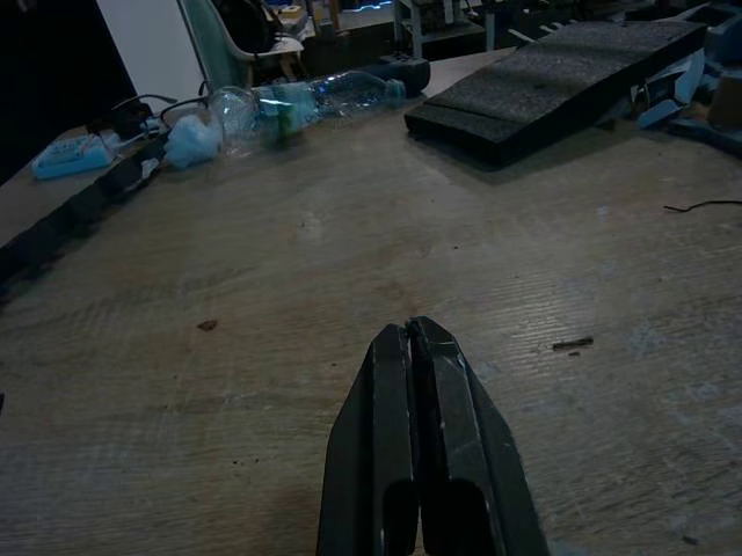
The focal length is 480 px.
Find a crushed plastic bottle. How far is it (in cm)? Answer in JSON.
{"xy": [271, 112], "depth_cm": 46.8}
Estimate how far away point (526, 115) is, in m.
0.375
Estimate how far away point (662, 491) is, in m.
0.160
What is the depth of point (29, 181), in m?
0.519
